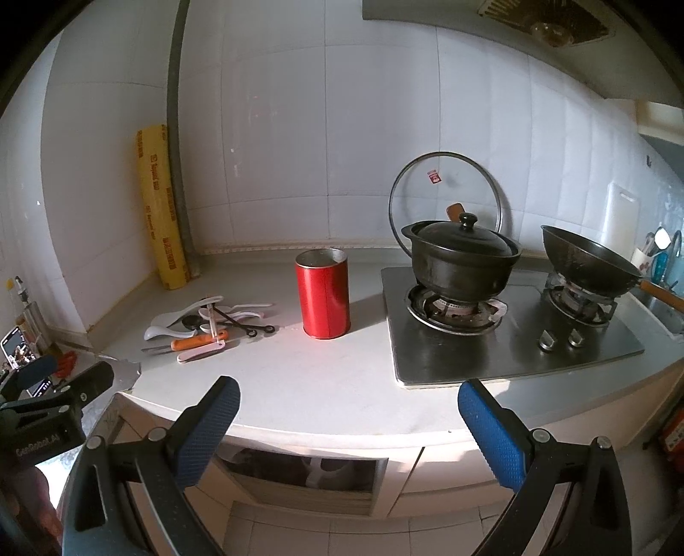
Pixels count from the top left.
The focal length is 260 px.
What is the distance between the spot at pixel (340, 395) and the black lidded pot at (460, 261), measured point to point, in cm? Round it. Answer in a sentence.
The segment joining the spot at pixel (340, 395) and the black lidded pot at (460, 261) has a length of 27 cm.
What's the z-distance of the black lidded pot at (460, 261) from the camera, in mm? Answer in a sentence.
Looking through the camera, the black lidded pot at (460, 261) is about 393 mm away.
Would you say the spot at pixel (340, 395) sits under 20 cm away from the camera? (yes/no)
no
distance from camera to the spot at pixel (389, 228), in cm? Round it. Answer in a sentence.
From the viewpoint of this photo, the spot at pixel (389, 228) is 70 cm away.
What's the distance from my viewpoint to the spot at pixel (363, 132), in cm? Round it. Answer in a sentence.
The z-distance from the camera to the spot at pixel (363, 132) is 57 cm.
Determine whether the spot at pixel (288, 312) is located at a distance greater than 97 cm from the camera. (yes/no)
no
